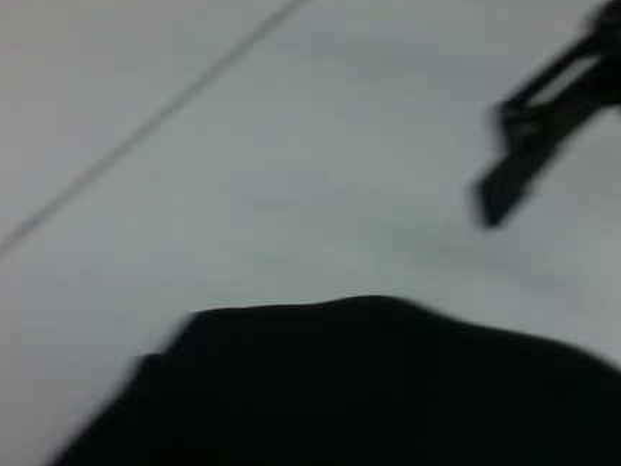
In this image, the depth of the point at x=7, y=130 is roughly 52 cm.
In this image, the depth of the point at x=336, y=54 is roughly 63 cm.
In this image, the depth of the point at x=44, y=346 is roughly 38 cm.
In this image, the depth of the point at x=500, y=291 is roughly 43 cm.
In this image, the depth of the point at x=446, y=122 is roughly 56 cm.
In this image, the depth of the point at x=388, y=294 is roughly 43 cm.
